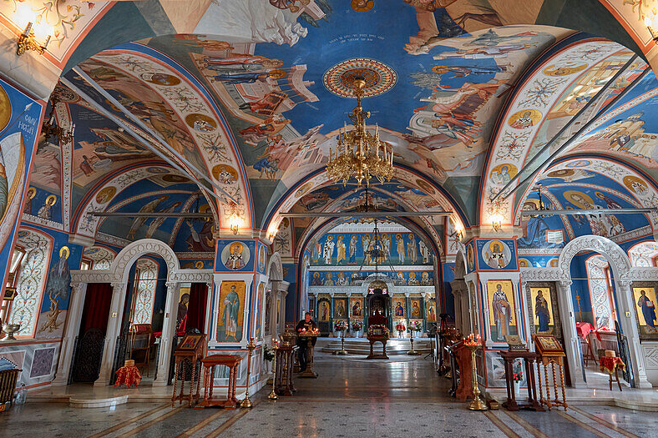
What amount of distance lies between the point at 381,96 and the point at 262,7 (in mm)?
3559

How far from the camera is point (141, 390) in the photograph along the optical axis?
36.2ft

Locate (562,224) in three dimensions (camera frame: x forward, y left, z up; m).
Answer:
(16.82, -10.05, -0.19)

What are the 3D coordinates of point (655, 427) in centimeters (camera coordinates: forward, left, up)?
(681, -558, -354)

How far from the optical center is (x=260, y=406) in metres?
9.35

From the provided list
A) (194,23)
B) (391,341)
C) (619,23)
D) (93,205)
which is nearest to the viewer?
(619,23)

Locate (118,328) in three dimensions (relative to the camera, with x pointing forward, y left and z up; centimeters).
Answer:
(1180, 574, -296)

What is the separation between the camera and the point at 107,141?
38.1ft

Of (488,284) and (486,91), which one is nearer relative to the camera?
(486,91)

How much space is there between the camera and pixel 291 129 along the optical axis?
9.70 metres

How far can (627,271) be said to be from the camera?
1030 cm

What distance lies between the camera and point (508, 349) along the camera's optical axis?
985cm

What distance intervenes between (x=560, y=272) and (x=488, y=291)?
224cm

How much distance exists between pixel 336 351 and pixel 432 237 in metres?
7.95

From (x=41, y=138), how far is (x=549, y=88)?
1143cm

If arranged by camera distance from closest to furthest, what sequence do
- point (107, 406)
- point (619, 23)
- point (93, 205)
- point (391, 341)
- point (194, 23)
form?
point (619, 23), point (194, 23), point (107, 406), point (93, 205), point (391, 341)

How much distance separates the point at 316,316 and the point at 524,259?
53.0ft

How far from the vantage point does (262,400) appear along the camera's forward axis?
1015 centimetres

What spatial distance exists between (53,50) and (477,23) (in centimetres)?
528

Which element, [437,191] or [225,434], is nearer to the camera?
[225,434]

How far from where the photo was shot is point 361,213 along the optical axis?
13505 mm

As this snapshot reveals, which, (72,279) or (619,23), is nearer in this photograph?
(619,23)

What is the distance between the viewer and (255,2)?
5560 mm
